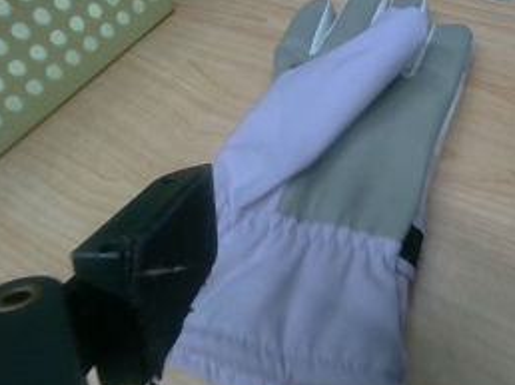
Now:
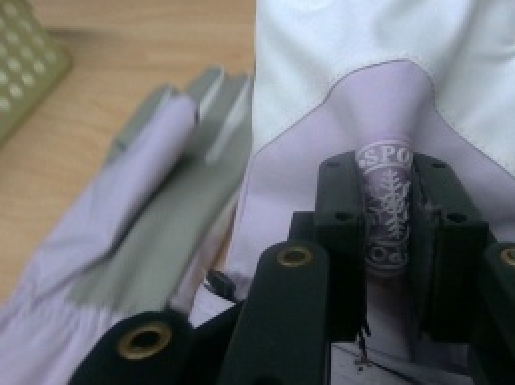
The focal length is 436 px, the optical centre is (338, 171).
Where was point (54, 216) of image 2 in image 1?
hidden
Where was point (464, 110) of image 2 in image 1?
out of view
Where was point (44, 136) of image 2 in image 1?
[129, 94]
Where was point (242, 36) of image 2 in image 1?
hidden
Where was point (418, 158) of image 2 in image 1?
out of view
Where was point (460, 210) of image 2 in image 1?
on the gripper
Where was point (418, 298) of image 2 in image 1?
on the gripper
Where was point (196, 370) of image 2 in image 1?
on the gripper
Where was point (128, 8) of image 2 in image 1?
out of view
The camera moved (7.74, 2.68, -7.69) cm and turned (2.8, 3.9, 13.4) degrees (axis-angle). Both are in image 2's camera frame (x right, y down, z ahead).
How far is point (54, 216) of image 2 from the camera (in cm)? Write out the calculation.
In image 1: hidden, so can't triangulate
Depth by eye ≈ 29.6 cm
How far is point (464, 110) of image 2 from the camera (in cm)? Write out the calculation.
In image 1: out of view, so can't triangulate
Depth by eye ≈ 12.0 cm
